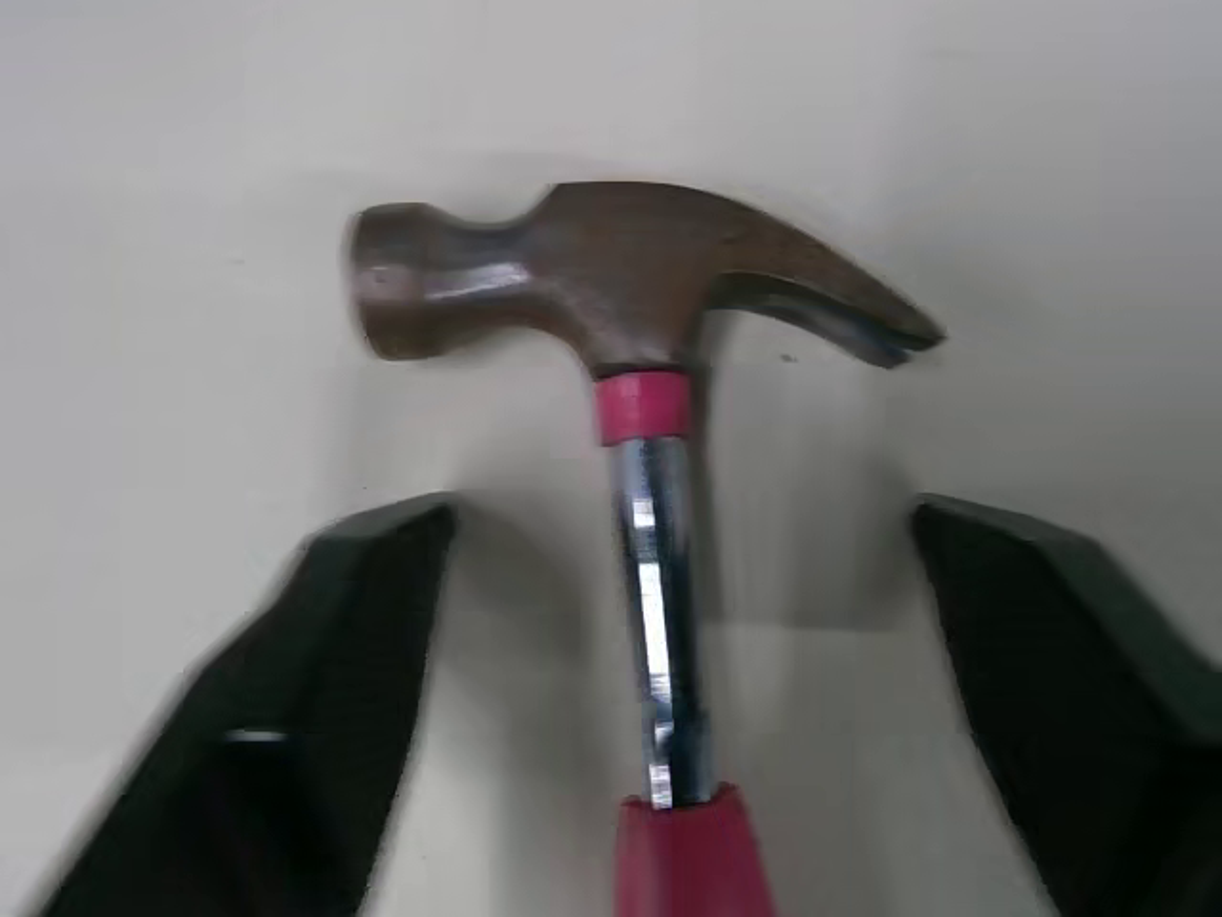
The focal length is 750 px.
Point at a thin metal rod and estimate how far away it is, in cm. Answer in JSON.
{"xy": [652, 467], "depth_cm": 9.2}
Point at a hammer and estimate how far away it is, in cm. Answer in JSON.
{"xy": [617, 266], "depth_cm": 9.0}
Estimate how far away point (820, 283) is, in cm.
9.4
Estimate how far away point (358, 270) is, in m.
0.09
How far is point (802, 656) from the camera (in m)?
0.10
